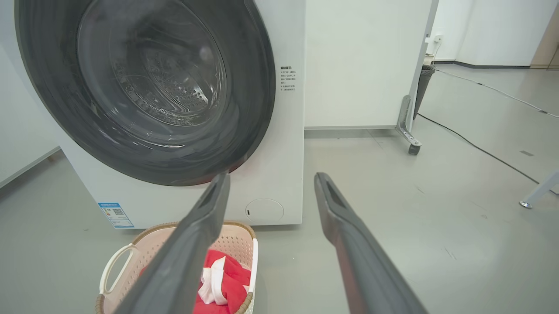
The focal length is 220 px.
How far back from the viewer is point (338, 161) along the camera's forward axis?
0.96 m

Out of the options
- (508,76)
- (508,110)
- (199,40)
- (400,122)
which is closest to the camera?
(199,40)

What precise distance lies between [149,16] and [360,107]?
89.8 centimetres

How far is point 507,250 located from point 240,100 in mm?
776

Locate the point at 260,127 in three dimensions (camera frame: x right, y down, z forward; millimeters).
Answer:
(-41, -92, 438)

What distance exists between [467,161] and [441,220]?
45.7 centimetres

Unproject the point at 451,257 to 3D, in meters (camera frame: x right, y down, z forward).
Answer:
(0.444, 0.221, 0.542)

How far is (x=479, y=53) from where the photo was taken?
2577 mm

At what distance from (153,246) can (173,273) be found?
0.54 metres

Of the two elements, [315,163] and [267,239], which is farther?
[315,163]

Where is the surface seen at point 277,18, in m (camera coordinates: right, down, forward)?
(-0.005, -0.257, 0.351)

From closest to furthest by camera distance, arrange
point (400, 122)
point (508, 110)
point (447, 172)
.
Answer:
point (447, 172) → point (400, 122) → point (508, 110)

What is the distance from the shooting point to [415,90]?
0.98 metres

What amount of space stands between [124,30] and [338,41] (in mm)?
758

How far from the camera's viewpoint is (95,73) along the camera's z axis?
1.376ft

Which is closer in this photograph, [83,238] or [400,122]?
[83,238]

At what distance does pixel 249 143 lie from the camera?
17.98 inches

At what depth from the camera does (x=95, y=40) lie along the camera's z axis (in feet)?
1.26

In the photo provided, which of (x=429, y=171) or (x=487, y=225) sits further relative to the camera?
(x=429, y=171)

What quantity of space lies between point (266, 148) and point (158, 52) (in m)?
0.29

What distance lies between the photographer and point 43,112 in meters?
0.44

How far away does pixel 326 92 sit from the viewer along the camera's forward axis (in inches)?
38.52

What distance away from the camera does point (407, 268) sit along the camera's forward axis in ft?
1.72
